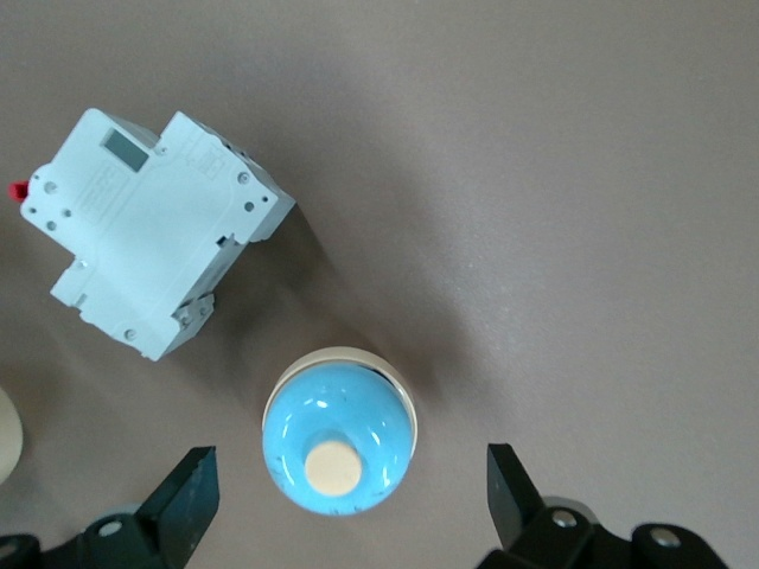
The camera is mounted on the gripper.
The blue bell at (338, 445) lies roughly 0.8 cm from the fingertips.
